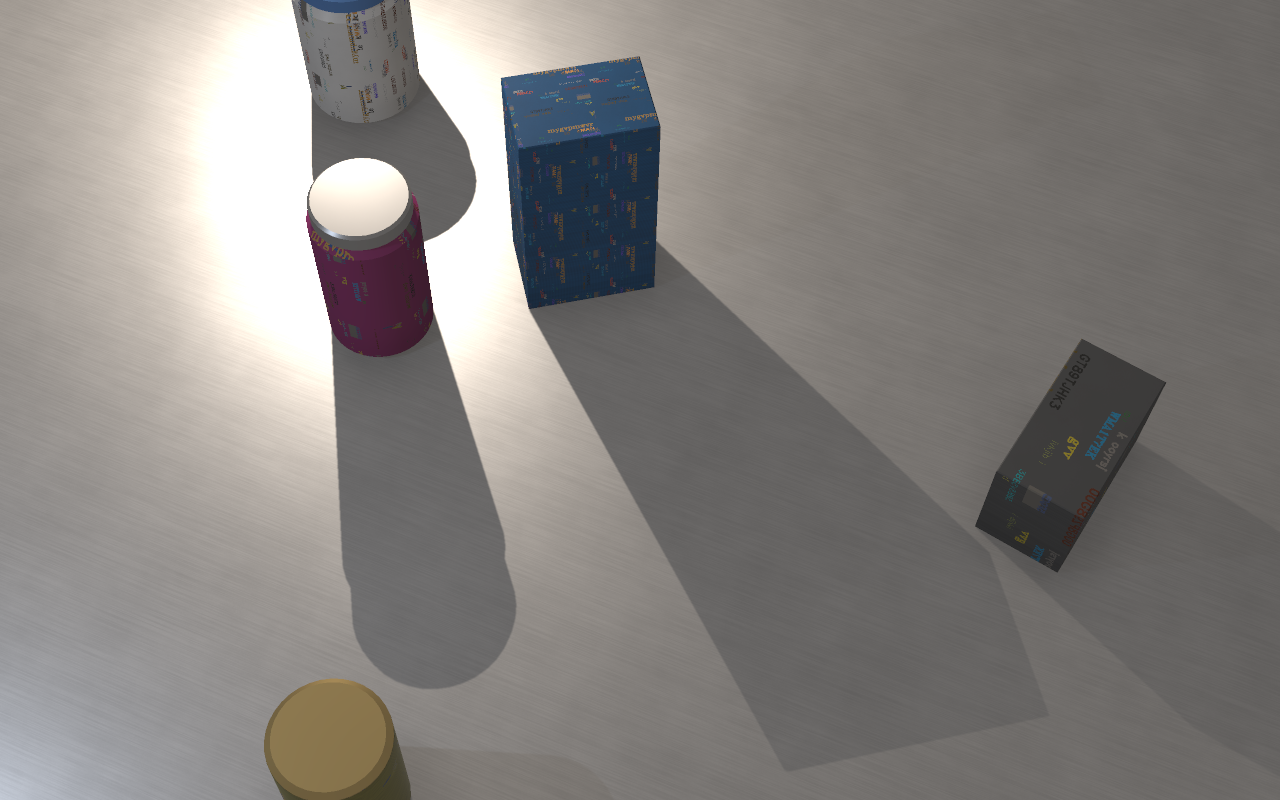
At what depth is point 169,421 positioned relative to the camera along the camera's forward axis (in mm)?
1226

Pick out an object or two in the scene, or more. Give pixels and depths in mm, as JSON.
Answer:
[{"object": "jar", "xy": [370, 256], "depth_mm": 1151}]

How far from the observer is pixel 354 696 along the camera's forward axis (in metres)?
1.004

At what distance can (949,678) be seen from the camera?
3.720 feet

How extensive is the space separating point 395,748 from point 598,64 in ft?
1.542

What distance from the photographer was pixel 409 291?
1203 millimetres

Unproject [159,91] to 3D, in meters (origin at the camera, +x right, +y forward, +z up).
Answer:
(-0.383, 1.387, 0.246)

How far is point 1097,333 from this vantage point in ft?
4.196

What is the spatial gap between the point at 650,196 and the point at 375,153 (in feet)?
0.888

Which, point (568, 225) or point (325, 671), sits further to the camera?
point (568, 225)

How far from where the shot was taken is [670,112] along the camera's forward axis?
4.541 feet

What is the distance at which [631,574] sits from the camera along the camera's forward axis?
1169 mm

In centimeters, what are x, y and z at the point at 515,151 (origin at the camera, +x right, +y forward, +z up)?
(-8.2, 114.9, 16.4)

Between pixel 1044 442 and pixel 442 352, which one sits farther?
pixel 442 352

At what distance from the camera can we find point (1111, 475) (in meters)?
1.141

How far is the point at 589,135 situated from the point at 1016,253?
372 millimetres

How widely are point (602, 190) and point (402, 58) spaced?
9.75 inches

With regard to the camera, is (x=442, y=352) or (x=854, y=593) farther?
(x=442, y=352)
